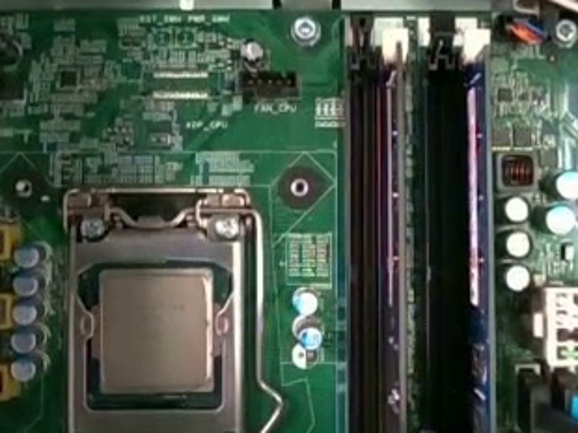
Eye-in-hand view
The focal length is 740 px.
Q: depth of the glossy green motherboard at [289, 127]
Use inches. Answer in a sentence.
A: The range from the camera to the glossy green motherboard at [289, 127] is 8.0 in.
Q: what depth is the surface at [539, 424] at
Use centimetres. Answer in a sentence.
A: The camera is separated from the surface at [539, 424] by 17.3 cm.
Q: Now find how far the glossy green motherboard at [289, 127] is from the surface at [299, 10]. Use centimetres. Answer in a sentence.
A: The distance from the surface at [299, 10] to the glossy green motherboard at [289, 127] is 3.3 cm.
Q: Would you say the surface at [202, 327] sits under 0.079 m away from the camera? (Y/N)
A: N
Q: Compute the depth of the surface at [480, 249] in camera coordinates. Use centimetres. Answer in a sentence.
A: Looking through the camera, the surface at [480, 249] is about 17.9 cm away.
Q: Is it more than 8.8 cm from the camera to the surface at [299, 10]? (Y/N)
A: Y
